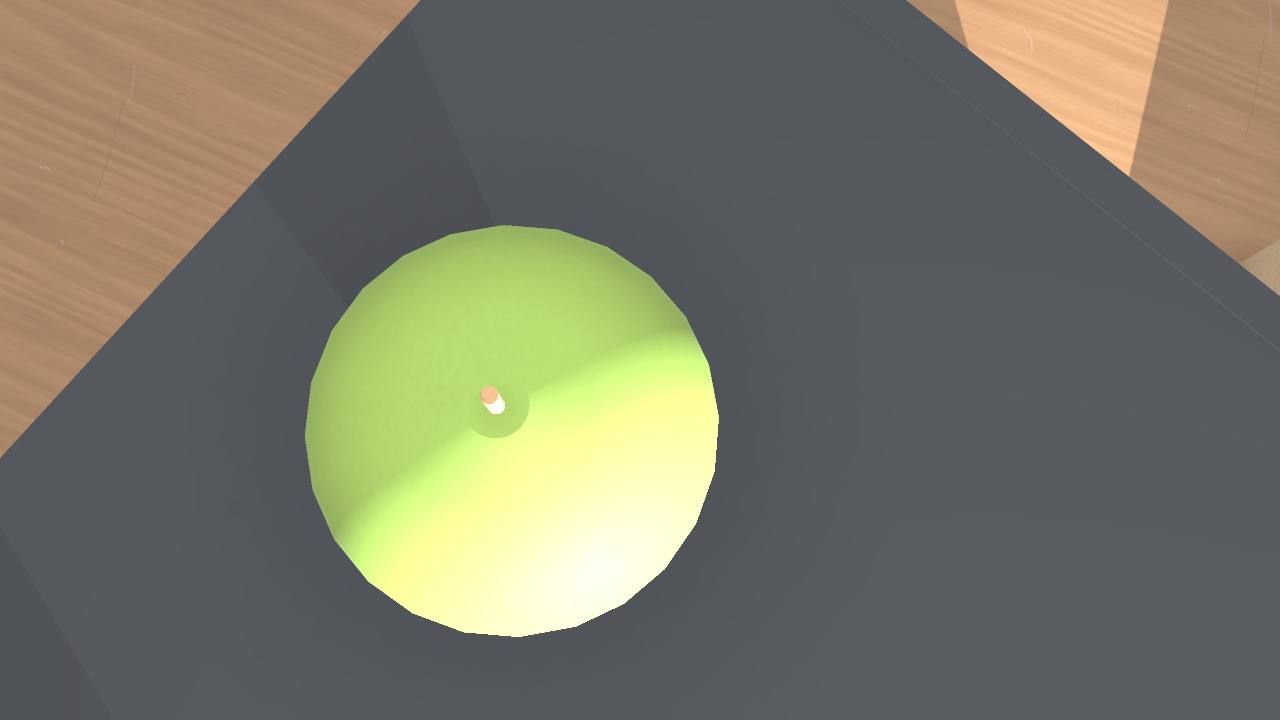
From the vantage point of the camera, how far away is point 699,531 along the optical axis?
0.278m

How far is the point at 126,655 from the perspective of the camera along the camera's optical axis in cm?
27.5

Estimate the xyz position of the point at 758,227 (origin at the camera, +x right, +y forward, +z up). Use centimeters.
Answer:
(2.1, 28.6, 2.4)

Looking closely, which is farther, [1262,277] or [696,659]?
[1262,277]

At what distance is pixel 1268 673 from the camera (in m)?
0.273

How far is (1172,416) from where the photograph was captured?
281mm

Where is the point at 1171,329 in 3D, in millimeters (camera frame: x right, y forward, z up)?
(95, 283, 5)

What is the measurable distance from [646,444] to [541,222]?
0.239 ft

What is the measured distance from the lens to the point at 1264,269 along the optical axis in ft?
2.278

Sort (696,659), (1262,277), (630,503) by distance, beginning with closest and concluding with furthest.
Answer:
(630,503), (696,659), (1262,277)

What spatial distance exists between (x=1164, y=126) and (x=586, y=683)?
56.3cm

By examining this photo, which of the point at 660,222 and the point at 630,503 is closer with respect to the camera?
the point at 630,503

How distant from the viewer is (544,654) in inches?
10.81

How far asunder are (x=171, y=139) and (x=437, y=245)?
549mm

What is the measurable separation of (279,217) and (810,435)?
10.3 cm

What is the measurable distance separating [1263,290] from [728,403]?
98 millimetres

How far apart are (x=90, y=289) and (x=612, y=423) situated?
1.879 ft

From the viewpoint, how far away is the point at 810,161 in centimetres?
28.8

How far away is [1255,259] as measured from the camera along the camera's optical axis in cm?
71.0

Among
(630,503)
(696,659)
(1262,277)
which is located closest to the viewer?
(630,503)

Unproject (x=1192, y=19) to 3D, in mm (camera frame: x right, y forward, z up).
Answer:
(263, 755, 162)

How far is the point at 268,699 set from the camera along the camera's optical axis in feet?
0.897
